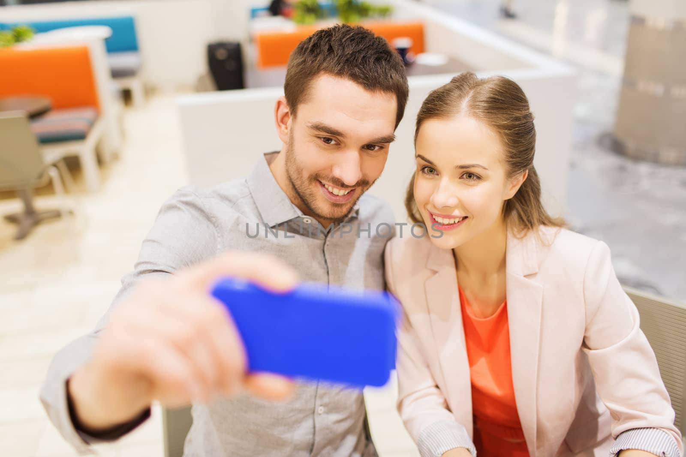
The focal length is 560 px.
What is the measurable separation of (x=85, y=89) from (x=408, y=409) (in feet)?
15.7

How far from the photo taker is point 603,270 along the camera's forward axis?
119 centimetres

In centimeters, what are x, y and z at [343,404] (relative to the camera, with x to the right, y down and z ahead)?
(0, 40, 128)

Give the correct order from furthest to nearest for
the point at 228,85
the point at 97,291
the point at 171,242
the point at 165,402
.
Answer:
1. the point at 228,85
2. the point at 97,291
3. the point at 171,242
4. the point at 165,402

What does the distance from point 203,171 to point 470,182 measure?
75.5 inches

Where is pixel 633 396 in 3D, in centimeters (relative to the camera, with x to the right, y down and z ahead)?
(59, 34, 114)

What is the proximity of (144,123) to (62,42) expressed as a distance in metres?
1.35

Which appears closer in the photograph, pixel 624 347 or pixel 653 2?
pixel 624 347

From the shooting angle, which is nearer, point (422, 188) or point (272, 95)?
point (422, 188)

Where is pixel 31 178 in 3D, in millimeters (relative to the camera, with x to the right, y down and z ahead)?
(-1926, -310, 3488)

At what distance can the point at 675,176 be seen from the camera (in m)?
4.56

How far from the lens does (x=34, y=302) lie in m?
3.20

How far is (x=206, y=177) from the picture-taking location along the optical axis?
111 inches

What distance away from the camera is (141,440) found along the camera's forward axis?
2217 mm

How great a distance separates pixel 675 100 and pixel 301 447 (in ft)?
15.2

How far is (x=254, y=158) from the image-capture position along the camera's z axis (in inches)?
110

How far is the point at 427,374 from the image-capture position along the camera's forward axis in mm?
1326

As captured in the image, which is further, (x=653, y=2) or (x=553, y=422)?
(x=653, y=2)

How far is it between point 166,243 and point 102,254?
2.85 m

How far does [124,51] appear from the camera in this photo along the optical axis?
283 inches

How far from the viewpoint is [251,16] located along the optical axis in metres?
8.23

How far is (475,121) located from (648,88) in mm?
4342

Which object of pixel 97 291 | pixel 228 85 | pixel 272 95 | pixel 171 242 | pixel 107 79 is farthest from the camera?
pixel 228 85
